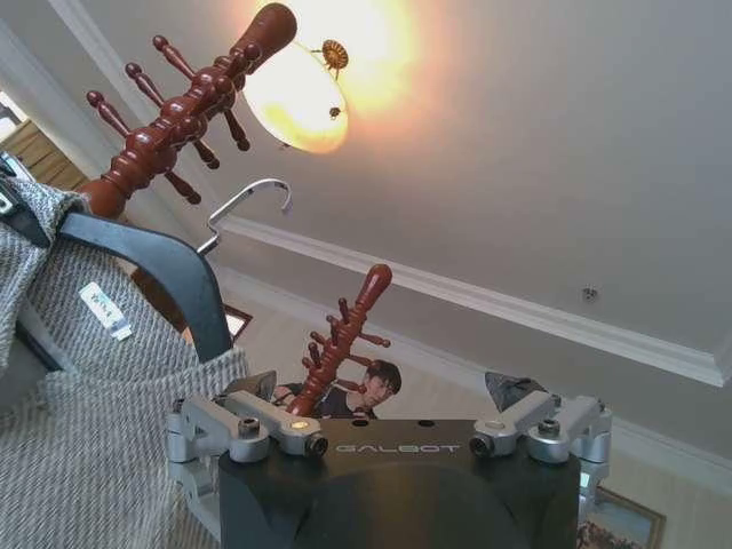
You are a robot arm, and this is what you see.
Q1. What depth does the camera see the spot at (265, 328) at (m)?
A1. 4.79 m

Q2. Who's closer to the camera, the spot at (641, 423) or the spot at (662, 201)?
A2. The spot at (662, 201)

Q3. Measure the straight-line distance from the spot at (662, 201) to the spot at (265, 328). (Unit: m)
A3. 3.82 m

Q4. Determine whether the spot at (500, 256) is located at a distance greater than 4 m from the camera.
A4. No

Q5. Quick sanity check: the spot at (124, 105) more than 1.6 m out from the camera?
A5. Yes

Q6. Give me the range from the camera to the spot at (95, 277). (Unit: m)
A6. 0.36 m

